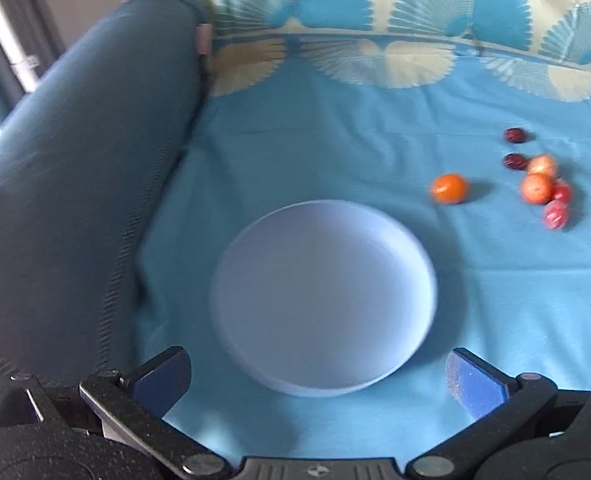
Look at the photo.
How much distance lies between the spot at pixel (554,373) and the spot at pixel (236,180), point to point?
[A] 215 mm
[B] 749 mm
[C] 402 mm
[C] 402 mm
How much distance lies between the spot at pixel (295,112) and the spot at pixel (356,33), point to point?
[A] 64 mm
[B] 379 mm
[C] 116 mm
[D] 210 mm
[D] 210 mm
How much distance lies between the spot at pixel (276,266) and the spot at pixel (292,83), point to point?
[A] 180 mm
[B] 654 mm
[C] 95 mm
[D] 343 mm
[D] 343 mm
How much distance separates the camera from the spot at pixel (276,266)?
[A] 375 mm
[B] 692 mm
[A] 375 mm
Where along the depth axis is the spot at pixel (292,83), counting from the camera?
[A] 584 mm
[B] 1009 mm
[A] 584 mm
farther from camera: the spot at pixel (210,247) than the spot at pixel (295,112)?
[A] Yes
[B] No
[B] No
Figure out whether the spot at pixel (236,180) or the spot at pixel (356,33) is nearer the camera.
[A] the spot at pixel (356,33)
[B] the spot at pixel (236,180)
[B] the spot at pixel (236,180)
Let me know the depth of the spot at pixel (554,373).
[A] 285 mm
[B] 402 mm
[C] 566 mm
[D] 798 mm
[A] 285 mm
